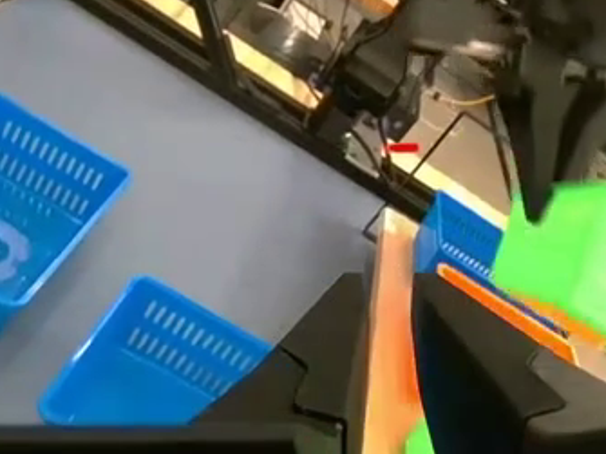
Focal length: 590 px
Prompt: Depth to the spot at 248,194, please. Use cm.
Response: roughly 60.0 cm

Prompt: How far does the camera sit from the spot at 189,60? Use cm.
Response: roughly 69.7 cm

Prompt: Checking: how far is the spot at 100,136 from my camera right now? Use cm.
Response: roughly 54.1 cm

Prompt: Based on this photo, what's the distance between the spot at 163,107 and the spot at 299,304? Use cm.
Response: roughly 26.5 cm

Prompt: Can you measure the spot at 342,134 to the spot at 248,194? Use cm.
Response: roughly 18.1 cm

